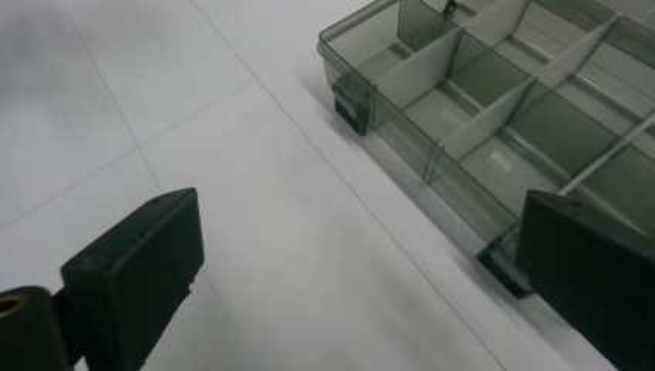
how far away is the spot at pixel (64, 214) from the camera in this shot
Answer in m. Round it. I'd estimate 0.21 m.
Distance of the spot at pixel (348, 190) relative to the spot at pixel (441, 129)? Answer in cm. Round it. About 7 cm, straight-line.
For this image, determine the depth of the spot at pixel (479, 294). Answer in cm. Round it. 16 cm, roughly.
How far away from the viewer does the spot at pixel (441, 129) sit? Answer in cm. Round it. Roughly 20 cm from the viewpoint.
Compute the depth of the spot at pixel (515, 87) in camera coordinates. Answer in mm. Its depth is about 161 mm.
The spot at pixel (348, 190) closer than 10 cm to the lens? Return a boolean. false
